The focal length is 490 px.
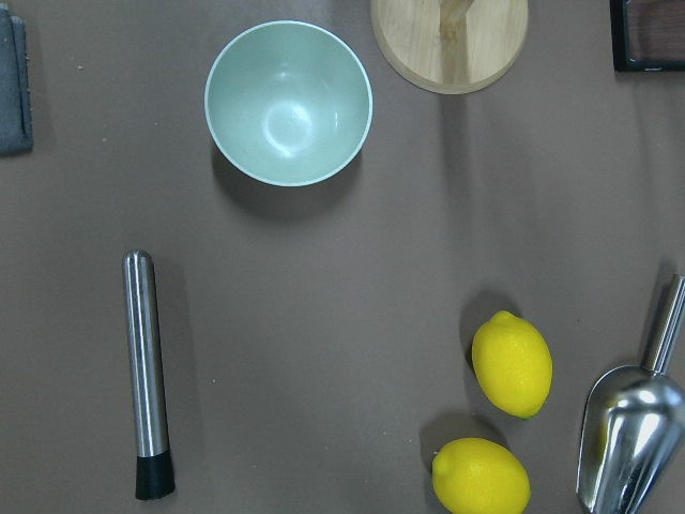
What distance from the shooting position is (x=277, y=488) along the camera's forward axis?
0.44m

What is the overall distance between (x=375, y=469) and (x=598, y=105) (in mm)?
405

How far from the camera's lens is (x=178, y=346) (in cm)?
43.8

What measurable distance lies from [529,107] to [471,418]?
298 millimetres

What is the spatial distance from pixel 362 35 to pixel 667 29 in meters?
0.30

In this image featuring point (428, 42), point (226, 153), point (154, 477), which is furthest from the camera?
point (428, 42)

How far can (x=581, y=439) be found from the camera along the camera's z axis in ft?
1.53

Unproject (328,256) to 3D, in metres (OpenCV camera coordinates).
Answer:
(-0.014, 0.001, 0.451)

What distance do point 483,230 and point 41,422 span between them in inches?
16.90

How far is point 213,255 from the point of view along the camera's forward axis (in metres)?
0.44

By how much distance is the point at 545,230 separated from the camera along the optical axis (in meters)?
0.47

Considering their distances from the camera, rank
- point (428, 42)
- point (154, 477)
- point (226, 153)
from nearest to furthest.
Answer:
point (226, 153)
point (154, 477)
point (428, 42)

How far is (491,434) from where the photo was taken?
0.46 metres

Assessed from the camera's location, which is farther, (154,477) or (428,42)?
(428,42)

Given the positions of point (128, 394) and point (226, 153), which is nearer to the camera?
point (226, 153)

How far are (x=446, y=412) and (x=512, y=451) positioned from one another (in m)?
0.07

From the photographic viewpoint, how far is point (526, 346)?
40.4 cm

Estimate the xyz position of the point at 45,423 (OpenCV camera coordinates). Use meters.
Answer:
(-0.259, 0.146, 0.428)

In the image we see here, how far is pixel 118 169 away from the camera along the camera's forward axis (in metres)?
0.44

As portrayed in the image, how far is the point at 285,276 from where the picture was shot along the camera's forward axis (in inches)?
17.59

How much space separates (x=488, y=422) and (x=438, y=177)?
0.23 meters

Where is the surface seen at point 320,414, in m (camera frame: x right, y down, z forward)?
(-0.021, 0.144, 0.447)
